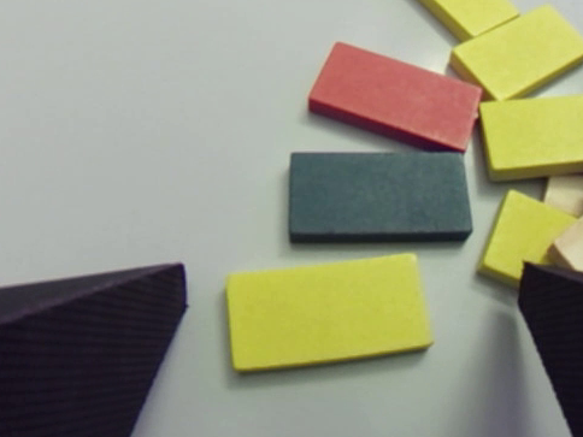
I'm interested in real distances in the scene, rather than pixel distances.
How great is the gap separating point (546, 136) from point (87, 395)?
0.115 m

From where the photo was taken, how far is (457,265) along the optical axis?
0.397ft

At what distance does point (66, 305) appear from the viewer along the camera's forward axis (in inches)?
2.78

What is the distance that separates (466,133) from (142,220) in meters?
0.082

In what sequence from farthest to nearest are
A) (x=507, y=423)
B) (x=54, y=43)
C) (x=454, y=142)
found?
(x=54, y=43) > (x=454, y=142) > (x=507, y=423)

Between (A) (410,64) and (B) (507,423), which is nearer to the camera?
(B) (507,423)

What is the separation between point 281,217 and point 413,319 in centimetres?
3.8

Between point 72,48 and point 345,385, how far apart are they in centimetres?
12.1

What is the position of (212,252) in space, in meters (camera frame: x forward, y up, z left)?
(0.125, -0.008, 0.018)

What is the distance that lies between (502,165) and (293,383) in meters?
0.070

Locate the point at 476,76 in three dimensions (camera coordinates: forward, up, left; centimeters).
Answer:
(13.6, 3.7, -4.9)

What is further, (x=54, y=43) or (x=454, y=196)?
(x=54, y=43)

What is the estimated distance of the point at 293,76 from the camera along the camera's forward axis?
143 mm

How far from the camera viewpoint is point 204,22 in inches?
5.98

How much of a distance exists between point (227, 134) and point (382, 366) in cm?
6.8

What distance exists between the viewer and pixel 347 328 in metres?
0.113

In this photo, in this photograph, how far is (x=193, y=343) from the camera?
0.383ft

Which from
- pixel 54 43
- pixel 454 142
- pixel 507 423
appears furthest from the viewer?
pixel 54 43

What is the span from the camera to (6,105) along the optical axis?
0.470 ft

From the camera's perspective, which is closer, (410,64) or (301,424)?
(301,424)

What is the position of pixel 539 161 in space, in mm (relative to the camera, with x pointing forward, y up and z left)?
(122, 12, -59)

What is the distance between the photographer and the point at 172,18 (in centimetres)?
15.3

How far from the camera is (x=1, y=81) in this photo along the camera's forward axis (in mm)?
147
